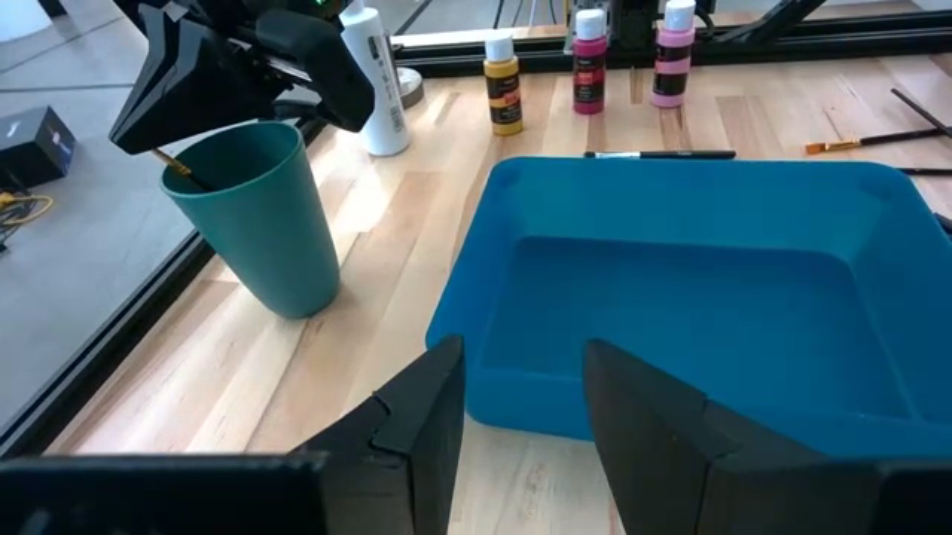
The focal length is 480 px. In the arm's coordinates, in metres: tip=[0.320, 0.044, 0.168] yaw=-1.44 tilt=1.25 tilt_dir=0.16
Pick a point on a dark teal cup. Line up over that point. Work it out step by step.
Dark teal cup: at (259, 220)
Going straight down, the gripper lands: below the picture
Offset right in the picture ≈ -0.152 m
Offset up in the picture ≈ 0.174 m
Picture right, in the arm's axes = (cos(yaw), sin(yaw)) = (cos(-1.44), sin(-1.44)) = (0.130, -0.991)
Picture up, in the arm's axes = (-sin(yaw), cos(yaw)) = (0.991, 0.130)
Move = offset right * picture right + offset up * picture up = -0.152 * (0.130, -0.991) + 0.174 * (0.991, 0.130) = (0.153, 0.173) m
Target = tip + move = (0.320, 0.044) + (0.153, 0.173) = (0.473, 0.217) m
Distance to move = sqrt(0.153^2 + 0.173^2) = 0.231 m
Already lined up (within 0.02 m)? 0.231 >= 0.02, so no
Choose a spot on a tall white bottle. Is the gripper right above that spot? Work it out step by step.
Tall white bottle: at (384, 133)
Going straight down, the gripper lands: below the picture
Offset right in the picture ≈ -0.121 m
Offset up in the picture ≈ 0.402 m
Picture right, in the arm's axes = (cos(yaw), sin(yaw)) = (cos(-1.44), sin(-1.44)) = (0.130, -0.991)
Picture up, in the arm's axes = (-sin(yaw), cos(yaw)) = (0.991, 0.130)
Move = offset right * picture right + offset up * picture up = -0.121 * (0.130, -0.991) + 0.402 * (0.991, 0.130) = (0.383, 0.172) m
Target = tip + move = (0.320, 0.044) + (0.383, 0.172) = (0.703, 0.216) m
Distance to move = sqrt(0.383^2 + 0.172^2) = 0.420 m
Lined up (within 0.02 m)? 0.420 >= 0.02, so no
